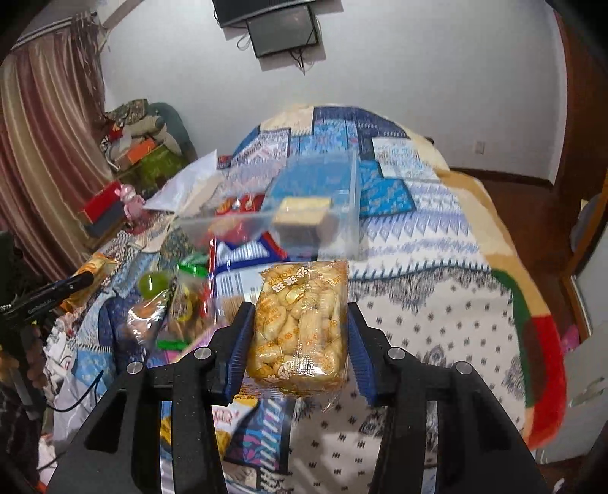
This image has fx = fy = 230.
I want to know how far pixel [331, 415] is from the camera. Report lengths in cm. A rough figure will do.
Roughly 16cm from the viewpoint.
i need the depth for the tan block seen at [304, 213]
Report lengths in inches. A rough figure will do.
Approximately 10in.
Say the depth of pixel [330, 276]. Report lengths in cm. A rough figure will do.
It's roughly 12cm from the lens.
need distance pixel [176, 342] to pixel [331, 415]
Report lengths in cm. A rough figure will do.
~18cm
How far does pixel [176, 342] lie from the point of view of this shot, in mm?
Pixel [176, 342] sits about 221mm away.
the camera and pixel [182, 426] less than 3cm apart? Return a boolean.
false
